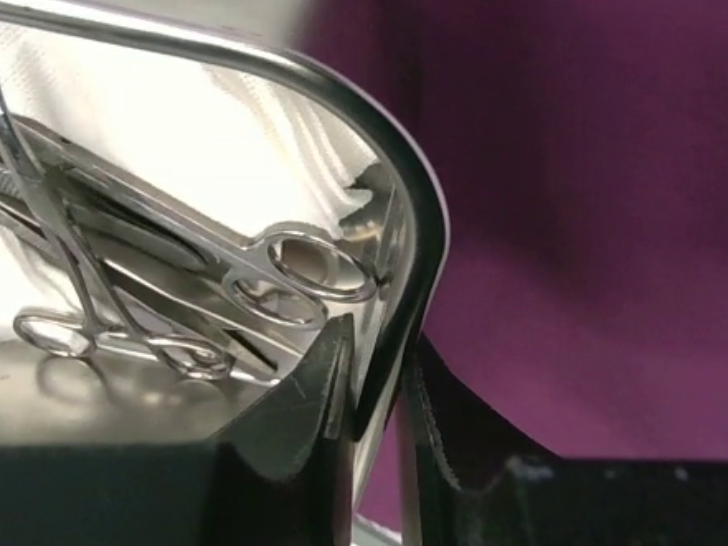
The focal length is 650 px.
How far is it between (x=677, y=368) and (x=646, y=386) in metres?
0.01

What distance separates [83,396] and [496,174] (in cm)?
13.9

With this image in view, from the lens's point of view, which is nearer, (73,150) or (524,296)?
(73,150)

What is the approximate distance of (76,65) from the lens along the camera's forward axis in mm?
109

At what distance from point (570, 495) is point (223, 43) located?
0.07 metres

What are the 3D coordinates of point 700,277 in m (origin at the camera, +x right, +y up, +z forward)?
(0.069, -0.001, 0.130)

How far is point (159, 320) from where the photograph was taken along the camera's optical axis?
17.1 centimetres

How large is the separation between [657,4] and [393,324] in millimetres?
68

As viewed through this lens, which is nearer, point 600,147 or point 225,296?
point 600,147

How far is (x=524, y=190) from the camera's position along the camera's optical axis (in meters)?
0.14

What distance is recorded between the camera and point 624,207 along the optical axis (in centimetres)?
12.7

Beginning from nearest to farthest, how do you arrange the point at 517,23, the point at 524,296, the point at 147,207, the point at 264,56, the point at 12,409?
the point at 264,56
the point at 517,23
the point at 147,207
the point at 524,296
the point at 12,409

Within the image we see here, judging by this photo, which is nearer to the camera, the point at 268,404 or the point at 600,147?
the point at 268,404

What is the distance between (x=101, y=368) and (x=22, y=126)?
0.307 ft

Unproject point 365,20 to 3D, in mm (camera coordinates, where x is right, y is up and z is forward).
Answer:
(0, 40, 102)

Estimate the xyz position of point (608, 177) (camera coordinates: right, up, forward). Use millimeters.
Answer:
(47, 19, 124)

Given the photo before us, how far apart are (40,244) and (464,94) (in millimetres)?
104

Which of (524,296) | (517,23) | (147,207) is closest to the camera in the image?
(517,23)

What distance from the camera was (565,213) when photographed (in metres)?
0.14

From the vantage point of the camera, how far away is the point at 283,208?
12.7 centimetres

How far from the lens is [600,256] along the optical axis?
138mm

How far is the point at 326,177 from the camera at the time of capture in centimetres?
11.7

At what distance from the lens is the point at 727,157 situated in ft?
0.36
